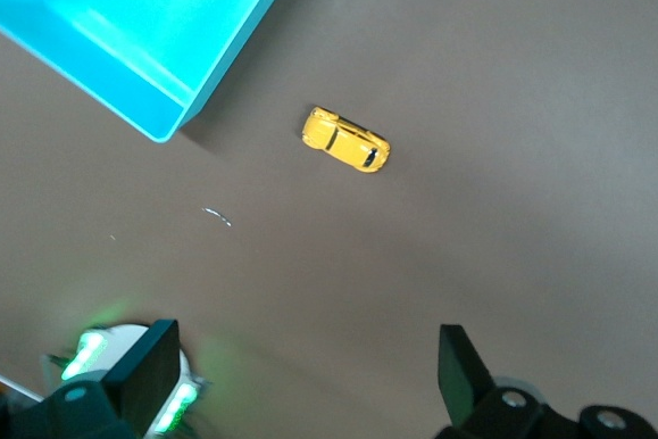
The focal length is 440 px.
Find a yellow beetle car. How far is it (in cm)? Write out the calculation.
Location: (330, 133)
Opposite edges: (306, 121), (385, 161)
Size in pixels = sqrt((385 - 306)^2 + (161 - 121)^2) = 89 px
Real size ≈ 10.8 cm
Depth = focal length * real size / size in pixels = 440 * 10.8 / 89 = 53.4 cm
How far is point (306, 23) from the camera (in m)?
0.51
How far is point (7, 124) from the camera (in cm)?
56.7
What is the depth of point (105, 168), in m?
0.58
